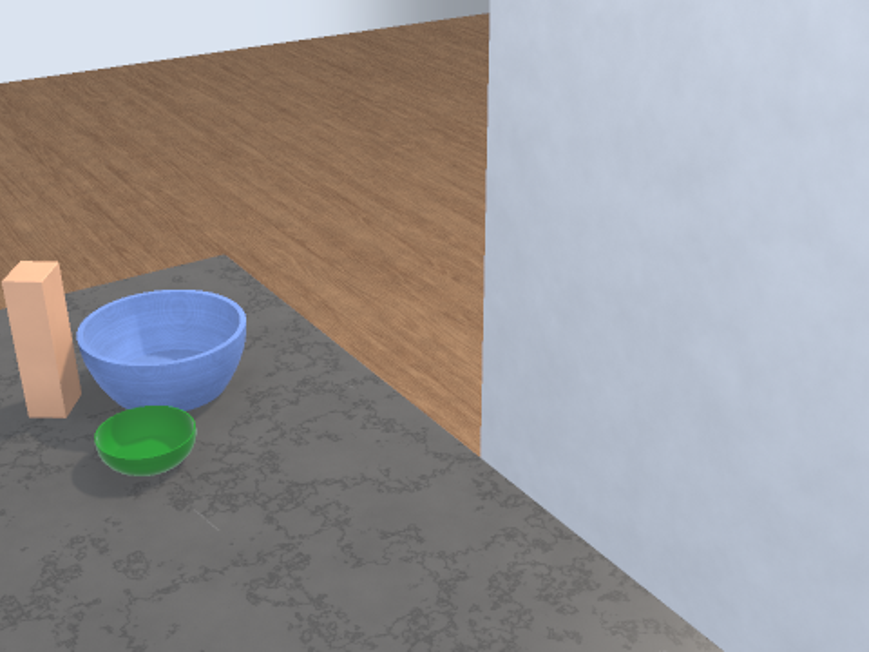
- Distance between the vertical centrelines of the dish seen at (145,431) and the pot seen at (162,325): 11cm
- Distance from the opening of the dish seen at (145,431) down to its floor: 2cm
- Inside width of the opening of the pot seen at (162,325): 13cm
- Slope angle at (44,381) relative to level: 90°
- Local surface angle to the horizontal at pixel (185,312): 77°
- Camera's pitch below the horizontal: 28°
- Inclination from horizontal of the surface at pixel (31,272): 1°
